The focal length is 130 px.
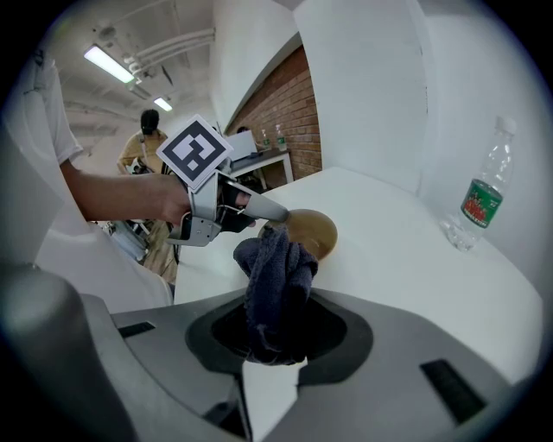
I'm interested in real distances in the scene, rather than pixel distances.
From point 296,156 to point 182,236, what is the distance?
109.2 centimetres

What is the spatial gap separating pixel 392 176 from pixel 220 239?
48.3cm

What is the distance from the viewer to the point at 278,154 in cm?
106.6

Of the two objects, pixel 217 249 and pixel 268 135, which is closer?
pixel 217 249

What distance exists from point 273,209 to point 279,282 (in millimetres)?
133

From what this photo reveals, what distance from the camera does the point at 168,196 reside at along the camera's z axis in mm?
135

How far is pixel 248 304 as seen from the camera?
0.073 m

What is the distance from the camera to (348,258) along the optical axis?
7.07 inches

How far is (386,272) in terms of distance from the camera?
0.145 meters

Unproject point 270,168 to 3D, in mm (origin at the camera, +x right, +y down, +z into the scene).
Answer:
(-130, -740, 1742)

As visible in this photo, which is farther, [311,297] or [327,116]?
[327,116]

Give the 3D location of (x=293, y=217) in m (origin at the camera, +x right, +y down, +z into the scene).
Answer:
(0.023, -0.006, 0.214)

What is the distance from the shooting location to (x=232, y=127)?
264.5cm

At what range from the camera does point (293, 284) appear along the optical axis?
0.269 ft

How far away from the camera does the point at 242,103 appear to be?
1.309 metres

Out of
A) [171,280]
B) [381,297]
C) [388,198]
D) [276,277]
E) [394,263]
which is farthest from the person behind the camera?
[171,280]

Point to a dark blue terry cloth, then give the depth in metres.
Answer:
(275, 277), 0.080 metres
